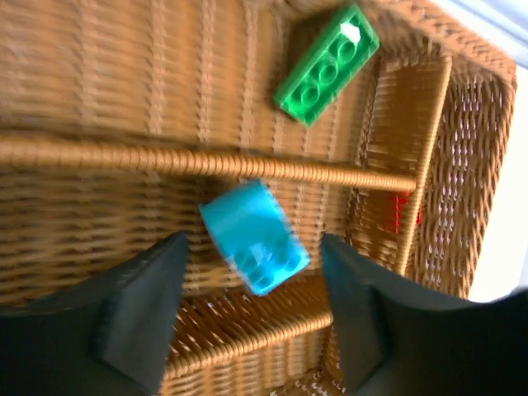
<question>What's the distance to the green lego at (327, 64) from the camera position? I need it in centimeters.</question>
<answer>About 18.0 cm</answer>
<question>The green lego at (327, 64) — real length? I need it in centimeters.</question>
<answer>About 6.6 cm</answer>
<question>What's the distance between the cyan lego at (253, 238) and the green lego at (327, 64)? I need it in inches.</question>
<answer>About 4.1 in</answer>
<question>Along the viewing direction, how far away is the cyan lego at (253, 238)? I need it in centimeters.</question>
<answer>About 15.5 cm</answer>
